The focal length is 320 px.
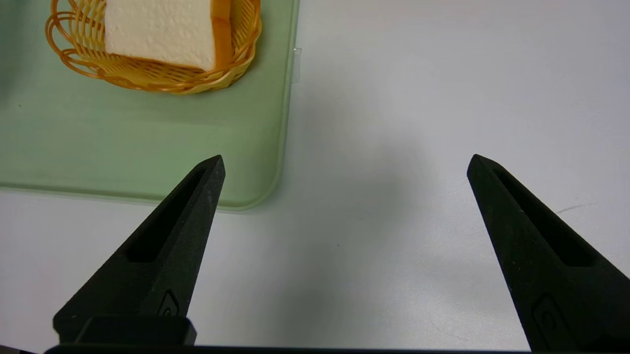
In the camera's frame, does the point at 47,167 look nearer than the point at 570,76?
No

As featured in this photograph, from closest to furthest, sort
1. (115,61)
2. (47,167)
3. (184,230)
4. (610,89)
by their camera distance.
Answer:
(184,230) → (610,89) → (115,61) → (47,167)

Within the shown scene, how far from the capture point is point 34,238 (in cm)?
30.0

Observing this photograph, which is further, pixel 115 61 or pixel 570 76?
pixel 115 61

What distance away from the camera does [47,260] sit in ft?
0.963

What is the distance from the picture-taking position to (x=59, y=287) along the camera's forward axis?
0.287 metres

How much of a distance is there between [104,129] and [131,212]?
0.085m

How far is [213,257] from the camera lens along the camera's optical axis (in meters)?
0.259

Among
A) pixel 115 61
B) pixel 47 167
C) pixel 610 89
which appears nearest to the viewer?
pixel 610 89

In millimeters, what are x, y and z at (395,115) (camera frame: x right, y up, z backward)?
(60, 49, -243)

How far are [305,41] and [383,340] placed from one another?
24.0 centimetres

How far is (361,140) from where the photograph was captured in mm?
246

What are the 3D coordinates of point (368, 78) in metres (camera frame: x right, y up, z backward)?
(0.040, 0.079, -0.251)

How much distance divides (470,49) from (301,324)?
0.792ft

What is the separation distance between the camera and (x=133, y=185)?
0.282m

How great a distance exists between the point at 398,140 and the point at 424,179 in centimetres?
3.5

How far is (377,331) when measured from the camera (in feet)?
0.738

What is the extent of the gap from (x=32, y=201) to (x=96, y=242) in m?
0.088

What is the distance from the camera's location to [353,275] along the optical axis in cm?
23.3

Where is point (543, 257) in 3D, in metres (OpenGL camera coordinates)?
(0.053, -0.018, -0.074)

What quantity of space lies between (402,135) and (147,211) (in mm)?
224

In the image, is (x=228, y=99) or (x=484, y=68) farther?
(x=228, y=99)

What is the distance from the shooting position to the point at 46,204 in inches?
11.89
